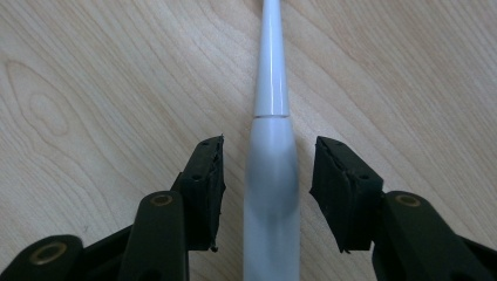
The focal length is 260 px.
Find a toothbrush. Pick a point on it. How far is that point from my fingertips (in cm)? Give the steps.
Where the fingertips would meet: pixel (268, 155), depth ~ 11.2 cm
Toothbrush: pixel (271, 210), depth ~ 9.0 cm
Forward = object depth - fingertip depth = 9.0 - 11.2 = -2.2 cm
Right of the fingertips ~ -0.1 cm
Down from the fingertips ~ 1.8 cm
Total distance = sqrt(forward**2 + right**2 + down**2) = sqrt((-2.2)**2 + (-0.1)**2 + 1.8**2) = 2.8 cm
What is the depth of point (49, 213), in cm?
12.5
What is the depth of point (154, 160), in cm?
12.4
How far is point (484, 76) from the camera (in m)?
0.123
